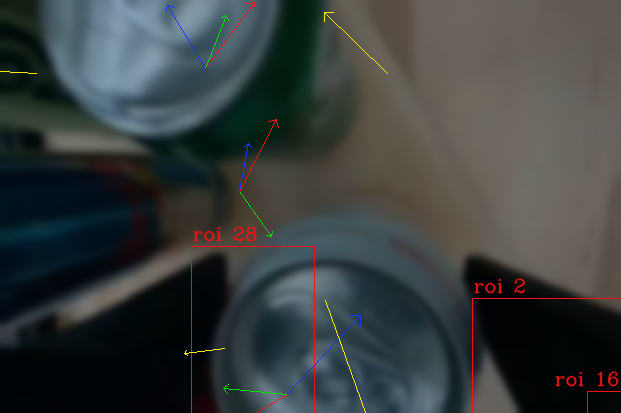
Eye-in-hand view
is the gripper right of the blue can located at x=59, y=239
Yes
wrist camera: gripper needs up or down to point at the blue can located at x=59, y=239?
Up
